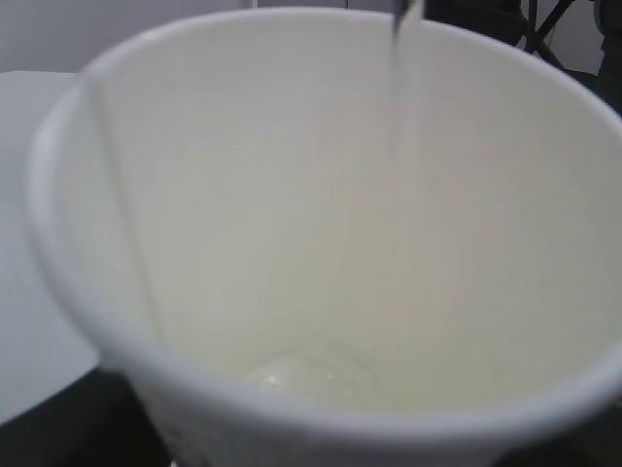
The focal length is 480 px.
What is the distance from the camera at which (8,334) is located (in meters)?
0.262

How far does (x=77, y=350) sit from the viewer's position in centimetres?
25.4

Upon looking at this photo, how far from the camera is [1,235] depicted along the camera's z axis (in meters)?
0.331

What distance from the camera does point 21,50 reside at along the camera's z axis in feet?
2.035

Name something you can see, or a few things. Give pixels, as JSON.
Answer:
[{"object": "little pool", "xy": [311, 374]}, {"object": "stream", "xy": [407, 88]}]

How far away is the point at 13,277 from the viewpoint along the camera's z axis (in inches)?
11.74

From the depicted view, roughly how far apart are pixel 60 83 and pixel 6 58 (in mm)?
112

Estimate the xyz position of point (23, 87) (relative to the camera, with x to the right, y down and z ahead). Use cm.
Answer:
(-33.2, -15.1, 55.8)

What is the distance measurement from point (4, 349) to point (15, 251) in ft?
0.285

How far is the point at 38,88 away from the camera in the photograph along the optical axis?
1.827 feet

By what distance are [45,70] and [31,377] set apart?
52.7 cm

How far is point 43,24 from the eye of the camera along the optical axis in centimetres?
61.6

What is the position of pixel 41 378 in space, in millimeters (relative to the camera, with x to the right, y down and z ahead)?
(-134, 80, 239)

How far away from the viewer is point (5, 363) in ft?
0.807

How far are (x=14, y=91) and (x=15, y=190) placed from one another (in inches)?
9.10
